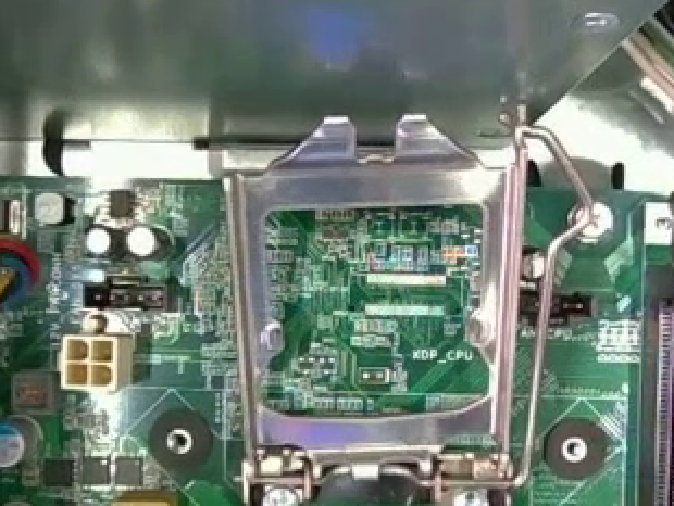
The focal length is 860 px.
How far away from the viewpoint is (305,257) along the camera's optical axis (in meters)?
0.165

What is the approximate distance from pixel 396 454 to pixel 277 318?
0.034 metres

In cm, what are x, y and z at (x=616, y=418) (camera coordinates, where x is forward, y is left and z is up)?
(16.3, -5.4, -3.2)

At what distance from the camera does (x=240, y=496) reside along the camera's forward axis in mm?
162

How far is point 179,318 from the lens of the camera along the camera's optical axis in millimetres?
164

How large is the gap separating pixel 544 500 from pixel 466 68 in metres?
0.087

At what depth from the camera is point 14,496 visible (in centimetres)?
16.2

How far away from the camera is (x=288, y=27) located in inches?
4.08

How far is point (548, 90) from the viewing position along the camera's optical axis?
0.129m

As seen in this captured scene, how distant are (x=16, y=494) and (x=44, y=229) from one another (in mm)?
51

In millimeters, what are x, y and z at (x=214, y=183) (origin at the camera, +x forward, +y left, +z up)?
(165, 23, 13)

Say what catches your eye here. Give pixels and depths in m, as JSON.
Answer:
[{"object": "shiny steel load plate", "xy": [372, 326], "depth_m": 0.164}]

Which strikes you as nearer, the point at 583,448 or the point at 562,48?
the point at 562,48

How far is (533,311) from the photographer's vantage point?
15.7 centimetres

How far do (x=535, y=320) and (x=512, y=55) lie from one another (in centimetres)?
6.3

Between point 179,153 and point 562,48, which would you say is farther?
point 179,153

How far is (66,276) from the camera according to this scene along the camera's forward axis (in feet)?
0.538

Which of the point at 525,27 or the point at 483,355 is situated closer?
the point at 525,27
